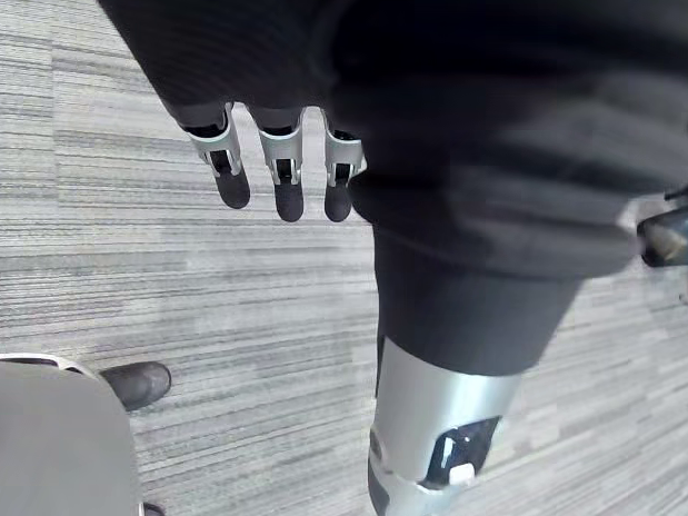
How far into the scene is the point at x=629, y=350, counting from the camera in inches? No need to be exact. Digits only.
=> 41
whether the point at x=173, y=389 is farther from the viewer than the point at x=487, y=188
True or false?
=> true
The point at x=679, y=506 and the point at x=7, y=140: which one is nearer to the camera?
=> point at x=7, y=140
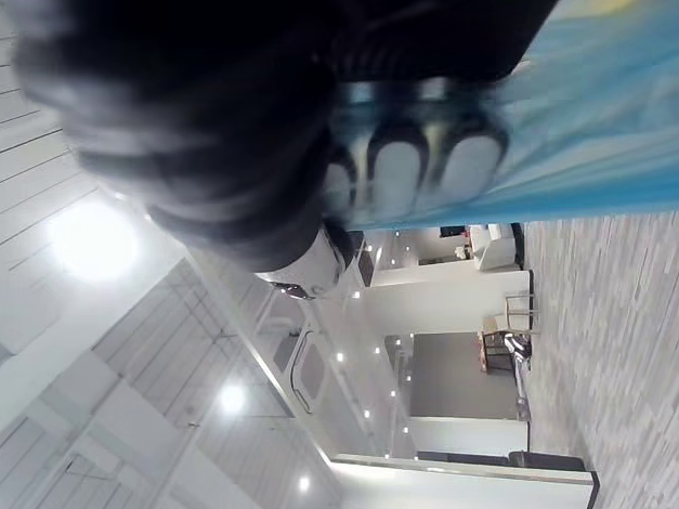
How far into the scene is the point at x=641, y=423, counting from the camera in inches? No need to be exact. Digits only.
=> 73
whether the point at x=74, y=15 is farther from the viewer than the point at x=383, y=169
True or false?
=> false
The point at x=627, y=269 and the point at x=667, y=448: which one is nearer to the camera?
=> point at x=667, y=448
